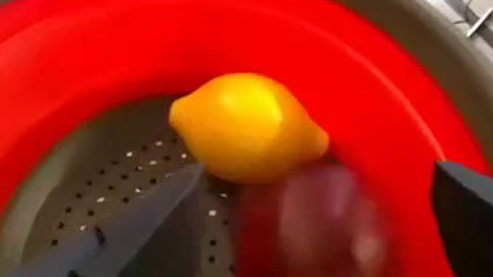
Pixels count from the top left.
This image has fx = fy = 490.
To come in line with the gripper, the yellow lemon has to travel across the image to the right.
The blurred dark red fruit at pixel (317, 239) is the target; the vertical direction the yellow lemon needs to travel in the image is down.
